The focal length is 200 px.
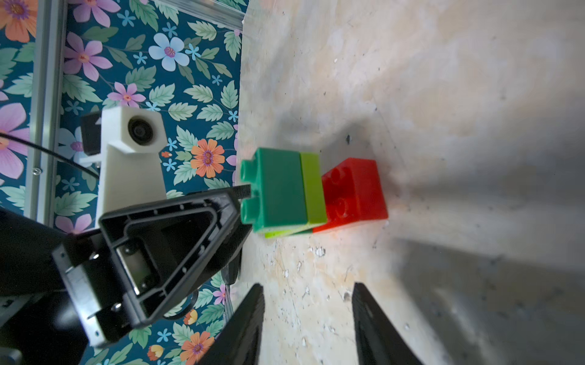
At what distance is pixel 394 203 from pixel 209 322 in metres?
0.711

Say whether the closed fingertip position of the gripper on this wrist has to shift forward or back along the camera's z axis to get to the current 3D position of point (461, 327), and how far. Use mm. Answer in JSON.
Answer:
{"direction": "back", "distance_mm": 20}

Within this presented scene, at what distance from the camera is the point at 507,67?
0.067 meters

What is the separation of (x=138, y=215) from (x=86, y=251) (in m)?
0.036

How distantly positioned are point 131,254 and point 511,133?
17.7cm

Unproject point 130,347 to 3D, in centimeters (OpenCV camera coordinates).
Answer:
(-43.7, 40.4, 52.3)

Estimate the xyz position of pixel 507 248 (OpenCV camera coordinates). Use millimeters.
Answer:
(65, 21, 65)

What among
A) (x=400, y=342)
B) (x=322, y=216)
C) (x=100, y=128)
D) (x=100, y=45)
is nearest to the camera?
(x=400, y=342)

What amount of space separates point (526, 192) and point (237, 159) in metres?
0.525

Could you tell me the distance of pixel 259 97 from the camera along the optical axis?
13.88 inches

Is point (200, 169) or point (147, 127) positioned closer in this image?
point (147, 127)

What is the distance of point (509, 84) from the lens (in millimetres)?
66

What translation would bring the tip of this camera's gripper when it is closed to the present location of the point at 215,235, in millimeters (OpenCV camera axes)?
(-50, -20, 21)

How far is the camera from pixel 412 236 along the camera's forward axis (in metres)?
0.094

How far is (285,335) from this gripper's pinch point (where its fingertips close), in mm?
153

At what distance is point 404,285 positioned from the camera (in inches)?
3.78

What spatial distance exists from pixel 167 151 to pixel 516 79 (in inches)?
25.96

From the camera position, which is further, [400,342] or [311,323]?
[311,323]

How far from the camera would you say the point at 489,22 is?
0.234ft

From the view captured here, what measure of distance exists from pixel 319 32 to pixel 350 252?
6.67 inches

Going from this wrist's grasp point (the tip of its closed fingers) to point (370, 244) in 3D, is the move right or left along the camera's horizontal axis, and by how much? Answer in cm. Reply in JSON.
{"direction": "right", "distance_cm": 3.8}

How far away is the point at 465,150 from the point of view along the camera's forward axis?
0.251ft

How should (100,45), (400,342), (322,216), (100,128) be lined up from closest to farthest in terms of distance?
(400,342), (322,216), (100,128), (100,45)

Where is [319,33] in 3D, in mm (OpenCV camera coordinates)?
(15, -118, 179)

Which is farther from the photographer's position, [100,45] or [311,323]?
[100,45]

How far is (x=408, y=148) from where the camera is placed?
97mm

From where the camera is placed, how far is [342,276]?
0.442 ft
